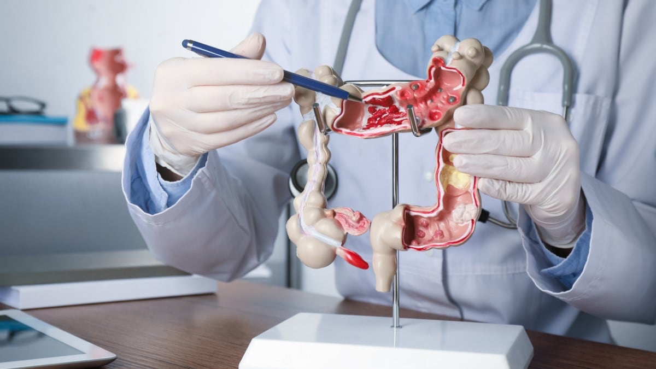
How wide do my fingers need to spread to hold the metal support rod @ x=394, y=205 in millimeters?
6mm
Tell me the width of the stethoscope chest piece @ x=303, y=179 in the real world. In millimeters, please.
44mm
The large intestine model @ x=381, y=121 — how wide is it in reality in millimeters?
157mm
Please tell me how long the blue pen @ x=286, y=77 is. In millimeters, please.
130mm
